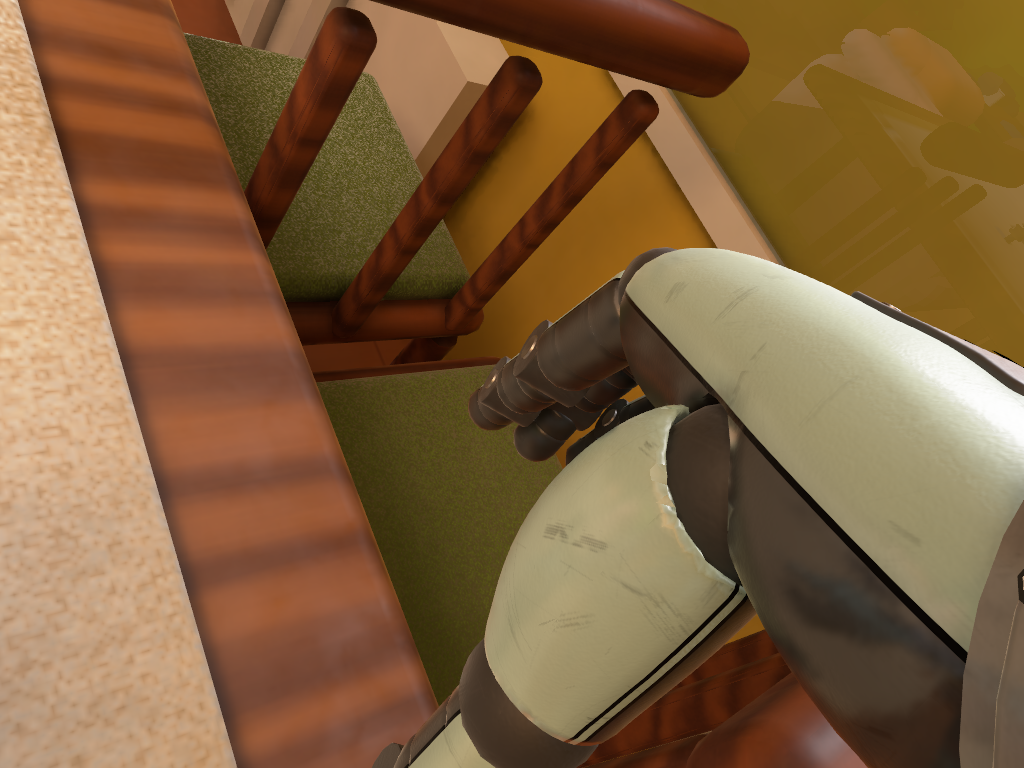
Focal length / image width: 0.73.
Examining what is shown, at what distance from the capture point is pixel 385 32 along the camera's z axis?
1236 mm

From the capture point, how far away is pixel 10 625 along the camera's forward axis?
28.3cm

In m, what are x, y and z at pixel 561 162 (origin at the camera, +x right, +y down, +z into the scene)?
(0.080, -0.357, 1.224)

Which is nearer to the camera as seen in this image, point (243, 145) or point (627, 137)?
point (627, 137)

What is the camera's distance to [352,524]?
0.401 metres

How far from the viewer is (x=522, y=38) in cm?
51.4

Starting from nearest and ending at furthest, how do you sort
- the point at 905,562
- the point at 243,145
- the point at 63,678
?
the point at 905,562
the point at 63,678
the point at 243,145

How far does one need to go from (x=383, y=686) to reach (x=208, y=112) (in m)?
0.380

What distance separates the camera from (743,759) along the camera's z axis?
25.4 centimetres

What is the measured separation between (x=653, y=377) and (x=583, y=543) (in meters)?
0.031

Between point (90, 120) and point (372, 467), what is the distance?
1.160 feet

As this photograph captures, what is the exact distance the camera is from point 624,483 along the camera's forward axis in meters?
0.090

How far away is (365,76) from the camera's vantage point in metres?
0.997

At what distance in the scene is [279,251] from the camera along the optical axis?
755 mm

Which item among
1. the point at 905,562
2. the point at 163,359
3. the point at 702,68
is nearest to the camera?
the point at 905,562

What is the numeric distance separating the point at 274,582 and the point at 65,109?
299 millimetres

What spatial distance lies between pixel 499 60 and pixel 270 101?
0.455 m

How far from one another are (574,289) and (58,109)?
2.865 ft

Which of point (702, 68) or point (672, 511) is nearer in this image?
point (672, 511)

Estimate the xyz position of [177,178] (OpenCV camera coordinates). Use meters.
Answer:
(-0.201, -0.123, 0.456)

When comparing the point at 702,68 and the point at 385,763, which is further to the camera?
the point at 702,68

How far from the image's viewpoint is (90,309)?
1.202ft

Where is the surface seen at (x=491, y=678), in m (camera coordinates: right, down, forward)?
(-0.003, 0.041, 0.107)
